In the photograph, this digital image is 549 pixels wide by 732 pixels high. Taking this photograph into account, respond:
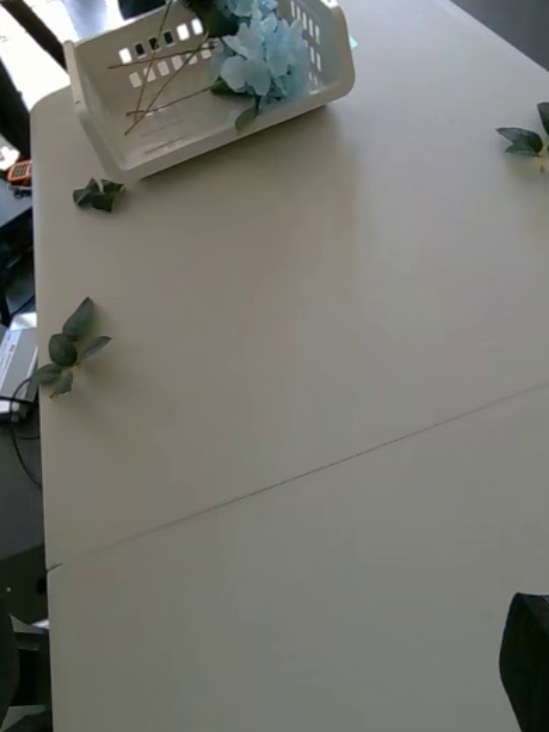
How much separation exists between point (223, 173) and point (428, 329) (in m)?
0.37

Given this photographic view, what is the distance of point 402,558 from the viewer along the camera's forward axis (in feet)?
1.42

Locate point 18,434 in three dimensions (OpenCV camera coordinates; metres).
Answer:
(-0.679, 0.182, 1.440)

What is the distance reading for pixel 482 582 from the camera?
41.5cm

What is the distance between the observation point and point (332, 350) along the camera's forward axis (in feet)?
1.80

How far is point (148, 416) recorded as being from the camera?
548 millimetres

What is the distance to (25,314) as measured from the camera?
1623 mm

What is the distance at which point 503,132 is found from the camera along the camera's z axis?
0.66m

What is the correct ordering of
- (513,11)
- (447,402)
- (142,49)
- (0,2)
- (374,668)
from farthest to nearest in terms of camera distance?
(513,11), (0,2), (142,49), (447,402), (374,668)

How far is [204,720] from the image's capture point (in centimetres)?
40.0

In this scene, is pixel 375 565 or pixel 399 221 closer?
pixel 375 565

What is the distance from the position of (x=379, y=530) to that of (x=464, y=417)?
122 millimetres

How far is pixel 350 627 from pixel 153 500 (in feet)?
0.65

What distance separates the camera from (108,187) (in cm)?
75.9

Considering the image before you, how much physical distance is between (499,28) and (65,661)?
235.6cm

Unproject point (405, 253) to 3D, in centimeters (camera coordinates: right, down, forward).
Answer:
(14.0, -12.2, 59.8)

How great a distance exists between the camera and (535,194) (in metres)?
0.61

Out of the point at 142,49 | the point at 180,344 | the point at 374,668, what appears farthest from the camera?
the point at 142,49

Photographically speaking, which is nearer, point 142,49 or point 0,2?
point 142,49

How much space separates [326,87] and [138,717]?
72.7 cm

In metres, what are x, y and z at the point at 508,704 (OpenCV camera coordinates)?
(0.152, 0.220, 0.375)

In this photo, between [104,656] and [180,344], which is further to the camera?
[180,344]

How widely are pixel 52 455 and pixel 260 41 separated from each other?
1.823 ft
